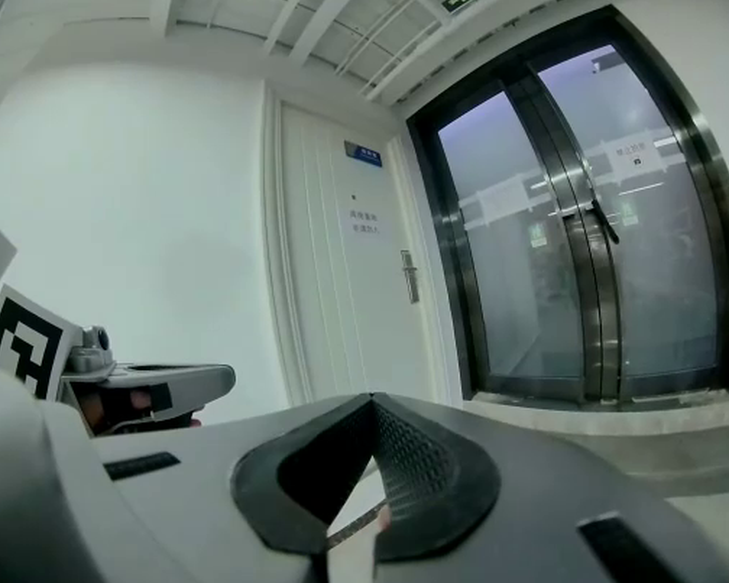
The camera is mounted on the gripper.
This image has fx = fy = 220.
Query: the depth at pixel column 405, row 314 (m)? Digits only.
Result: 1.27
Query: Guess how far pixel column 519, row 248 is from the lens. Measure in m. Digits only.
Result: 1.20
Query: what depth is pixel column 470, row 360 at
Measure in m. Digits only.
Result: 1.48
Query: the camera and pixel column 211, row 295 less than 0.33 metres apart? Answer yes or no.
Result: No.
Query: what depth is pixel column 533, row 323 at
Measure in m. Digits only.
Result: 1.17
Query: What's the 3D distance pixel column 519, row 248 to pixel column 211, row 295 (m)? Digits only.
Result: 1.64
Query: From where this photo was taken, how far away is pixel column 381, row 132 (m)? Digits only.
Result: 1.38
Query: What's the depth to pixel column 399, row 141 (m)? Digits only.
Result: 1.44
